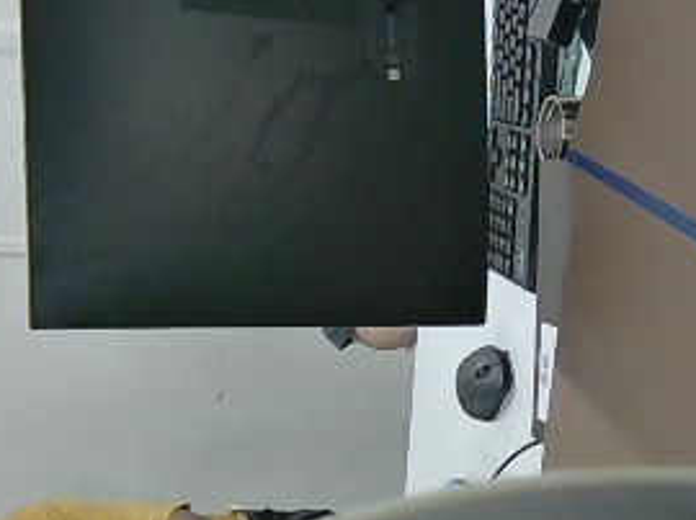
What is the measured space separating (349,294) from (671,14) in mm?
304

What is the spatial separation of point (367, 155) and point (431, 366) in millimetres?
686

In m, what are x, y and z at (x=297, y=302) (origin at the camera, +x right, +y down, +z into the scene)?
(-0.034, 0.030, 0.837)

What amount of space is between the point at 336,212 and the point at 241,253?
73mm

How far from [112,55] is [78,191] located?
0.092 metres

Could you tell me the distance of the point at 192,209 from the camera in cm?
81.9

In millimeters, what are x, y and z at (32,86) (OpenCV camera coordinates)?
(-197, -108, 803)

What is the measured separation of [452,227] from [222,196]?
0.541ft

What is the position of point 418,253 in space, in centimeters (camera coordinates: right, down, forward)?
(5.1, -0.5, 86.2)

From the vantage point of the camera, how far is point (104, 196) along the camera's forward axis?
0.806m

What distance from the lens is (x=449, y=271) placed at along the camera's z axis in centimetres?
86.7

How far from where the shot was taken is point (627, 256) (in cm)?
71.4

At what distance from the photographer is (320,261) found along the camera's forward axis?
842 millimetres

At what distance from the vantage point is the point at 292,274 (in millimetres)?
836

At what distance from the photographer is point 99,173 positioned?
80.6 centimetres

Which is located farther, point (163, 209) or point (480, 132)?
point (480, 132)

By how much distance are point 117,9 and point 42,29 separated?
0.049 meters

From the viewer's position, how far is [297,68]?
846 mm

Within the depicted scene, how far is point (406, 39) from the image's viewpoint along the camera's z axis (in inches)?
34.24
